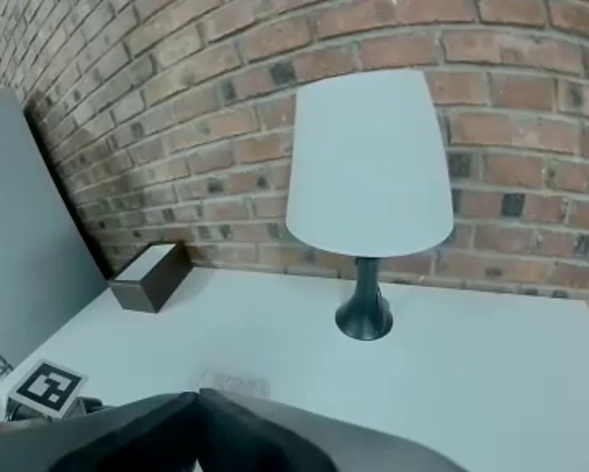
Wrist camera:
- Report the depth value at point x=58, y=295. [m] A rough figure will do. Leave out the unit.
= 0.55
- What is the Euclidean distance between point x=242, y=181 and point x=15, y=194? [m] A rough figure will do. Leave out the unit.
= 0.72
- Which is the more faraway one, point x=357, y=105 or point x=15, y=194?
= point x=15, y=194
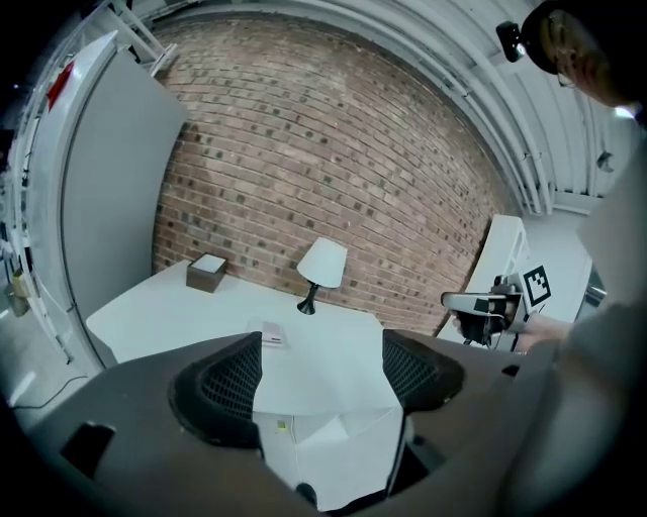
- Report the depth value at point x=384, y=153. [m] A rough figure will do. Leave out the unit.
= 0.72
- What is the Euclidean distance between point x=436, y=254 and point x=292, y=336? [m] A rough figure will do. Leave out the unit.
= 1.06
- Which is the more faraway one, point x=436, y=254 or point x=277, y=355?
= point x=436, y=254
